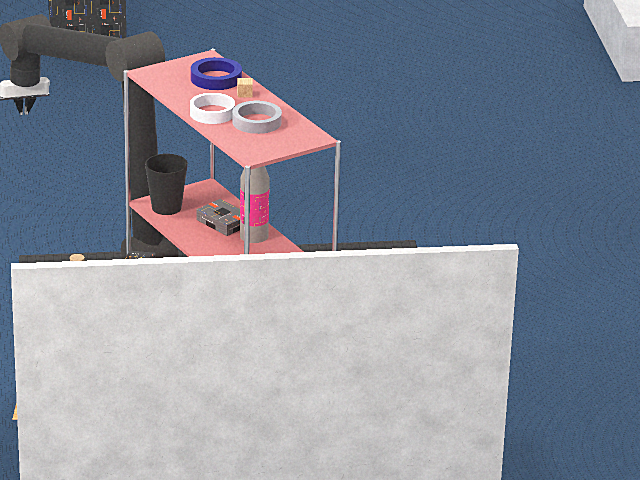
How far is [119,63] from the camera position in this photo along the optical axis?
522.6 centimetres

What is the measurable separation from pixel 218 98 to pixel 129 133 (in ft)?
0.95

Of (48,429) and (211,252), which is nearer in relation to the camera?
(48,429)

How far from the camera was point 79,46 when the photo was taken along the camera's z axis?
539.4 cm

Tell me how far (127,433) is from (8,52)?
1310 millimetres

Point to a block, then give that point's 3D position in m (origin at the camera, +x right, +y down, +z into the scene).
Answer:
(245, 87), at (-0.151, -0.310, 4.970)

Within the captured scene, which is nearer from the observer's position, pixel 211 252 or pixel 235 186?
pixel 211 252

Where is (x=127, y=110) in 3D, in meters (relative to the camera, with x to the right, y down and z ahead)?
(-0.403, -0.271, 5.112)

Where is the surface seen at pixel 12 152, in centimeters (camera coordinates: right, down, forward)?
(-93.4, -26.6, 742.7)

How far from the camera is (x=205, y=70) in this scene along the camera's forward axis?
16.654 feet

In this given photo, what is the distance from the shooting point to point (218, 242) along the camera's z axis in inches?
200.10

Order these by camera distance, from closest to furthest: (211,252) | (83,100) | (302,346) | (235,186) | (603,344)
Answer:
1. (302,346)
2. (211,252)
3. (603,344)
4. (235,186)
5. (83,100)

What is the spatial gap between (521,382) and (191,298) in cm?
200.3

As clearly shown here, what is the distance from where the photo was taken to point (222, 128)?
4.86 m

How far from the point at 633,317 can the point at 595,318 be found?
0.346 ft

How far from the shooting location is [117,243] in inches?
274.19

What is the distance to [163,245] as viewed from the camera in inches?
213.71

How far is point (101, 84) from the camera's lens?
7.85 m
